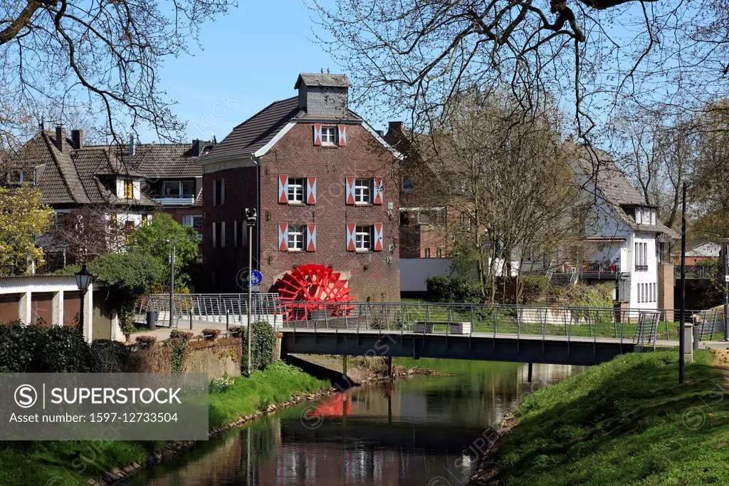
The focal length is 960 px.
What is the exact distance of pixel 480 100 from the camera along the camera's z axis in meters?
12.7

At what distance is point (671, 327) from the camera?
33000 mm

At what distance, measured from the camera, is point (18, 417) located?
19.5 m

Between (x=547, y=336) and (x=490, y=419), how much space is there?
329 centimetres

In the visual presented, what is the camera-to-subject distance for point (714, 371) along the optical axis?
2116 cm

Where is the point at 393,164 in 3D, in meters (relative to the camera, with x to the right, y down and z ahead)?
(0.57, -1.56, 19.05)

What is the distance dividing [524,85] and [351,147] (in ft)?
110

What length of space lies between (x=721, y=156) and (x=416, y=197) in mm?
28472

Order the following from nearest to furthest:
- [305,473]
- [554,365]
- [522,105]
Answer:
[522,105], [305,473], [554,365]

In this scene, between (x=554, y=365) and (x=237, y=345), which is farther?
(x=554, y=365)

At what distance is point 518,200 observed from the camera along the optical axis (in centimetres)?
4159

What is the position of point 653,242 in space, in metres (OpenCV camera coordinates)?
(18.17, -0.02, 60.44)

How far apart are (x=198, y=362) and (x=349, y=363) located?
10725mm

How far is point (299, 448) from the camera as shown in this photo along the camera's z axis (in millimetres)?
25438

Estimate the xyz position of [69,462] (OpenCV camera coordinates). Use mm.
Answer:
(-6126, 4545, 19938)

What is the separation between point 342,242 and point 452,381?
10.2m

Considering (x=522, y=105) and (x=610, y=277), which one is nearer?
(x=522, y=105)

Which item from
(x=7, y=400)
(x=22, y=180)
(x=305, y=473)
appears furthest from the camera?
(x=22, y=180)

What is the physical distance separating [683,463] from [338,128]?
33252mm

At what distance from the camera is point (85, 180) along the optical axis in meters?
54.5

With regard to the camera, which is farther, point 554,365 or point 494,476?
point 554,365

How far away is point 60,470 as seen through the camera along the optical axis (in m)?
19.2

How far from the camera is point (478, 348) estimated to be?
97.5 ft
